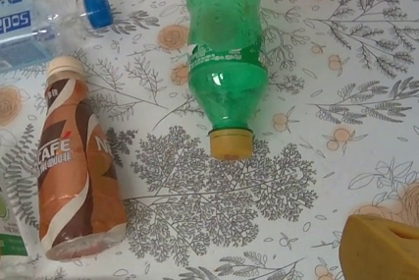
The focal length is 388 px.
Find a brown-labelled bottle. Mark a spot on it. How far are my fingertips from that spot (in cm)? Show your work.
Where the fingertips would meet: pixel (169, 235), depth ≈ 9.4 cm
Brown-labelled bottle: pixel (73, 164), depth ≈ 27.0 cm
Forward = object depth − fingertip depth = 27.0 − 9.4 = 17.6 cm
Right of the fingertips ≈ -6.6 cm
Down from the fingertips ≈ 1.5 cm
Distance = √(forward² + right² + down²) = √(17.6² + (-6.6)² + 1.5²) = 18.9 cm
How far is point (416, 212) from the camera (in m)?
0.27
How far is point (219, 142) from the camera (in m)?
0.27
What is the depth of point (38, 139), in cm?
34.8
